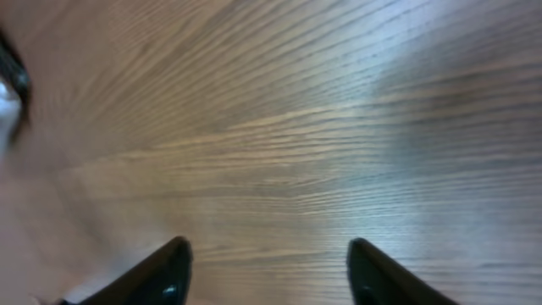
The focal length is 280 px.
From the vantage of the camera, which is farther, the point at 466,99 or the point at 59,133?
the point at 59,133

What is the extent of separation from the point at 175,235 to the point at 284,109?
29.9 centimetres

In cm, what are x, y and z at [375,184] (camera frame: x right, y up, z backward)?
(9.9, -3.0, -25.4)

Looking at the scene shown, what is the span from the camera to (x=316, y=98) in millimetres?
250

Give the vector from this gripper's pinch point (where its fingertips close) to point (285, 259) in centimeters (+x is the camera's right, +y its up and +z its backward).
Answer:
(2.2, -10.2, -25.1)

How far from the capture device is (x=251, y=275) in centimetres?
38.9

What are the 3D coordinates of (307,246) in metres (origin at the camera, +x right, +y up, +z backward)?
(0.046, -0.111, -0.320)

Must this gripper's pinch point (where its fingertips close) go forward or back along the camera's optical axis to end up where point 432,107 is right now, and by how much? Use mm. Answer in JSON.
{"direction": "forward", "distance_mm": 115}

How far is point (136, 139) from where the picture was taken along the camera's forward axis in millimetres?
397

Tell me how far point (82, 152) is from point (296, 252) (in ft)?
1.357

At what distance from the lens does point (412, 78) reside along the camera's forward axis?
0.685 ft

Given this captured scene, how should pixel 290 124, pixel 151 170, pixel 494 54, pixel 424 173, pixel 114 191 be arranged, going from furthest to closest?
pixel 114 191 → pixel 151 170 → pixel 290 124 → pixel 424 173 → pixel 494 54

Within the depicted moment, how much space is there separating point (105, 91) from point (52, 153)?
0.880ft

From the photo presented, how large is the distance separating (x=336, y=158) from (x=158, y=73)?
9.11 inches

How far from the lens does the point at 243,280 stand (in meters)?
0.403

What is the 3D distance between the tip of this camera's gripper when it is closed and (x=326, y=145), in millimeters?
181

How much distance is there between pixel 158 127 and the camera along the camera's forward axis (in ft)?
1.196

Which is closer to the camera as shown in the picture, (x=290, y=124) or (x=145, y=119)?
(x=290, y=124)

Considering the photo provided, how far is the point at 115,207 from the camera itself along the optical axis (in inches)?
19.83

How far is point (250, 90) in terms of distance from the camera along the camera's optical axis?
10.98 inches

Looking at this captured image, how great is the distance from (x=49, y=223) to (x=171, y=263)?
0.841 metres

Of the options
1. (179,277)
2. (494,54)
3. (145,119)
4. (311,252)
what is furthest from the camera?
(145,119)

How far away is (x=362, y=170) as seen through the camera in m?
0.255

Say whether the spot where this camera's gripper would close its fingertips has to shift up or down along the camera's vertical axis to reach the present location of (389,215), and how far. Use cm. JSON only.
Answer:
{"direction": "down", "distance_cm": 2.6}

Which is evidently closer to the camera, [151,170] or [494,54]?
[494,54]

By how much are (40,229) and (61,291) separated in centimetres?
27.8

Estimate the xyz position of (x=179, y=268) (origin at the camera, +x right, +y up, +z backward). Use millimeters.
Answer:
(-27, -36, -85)
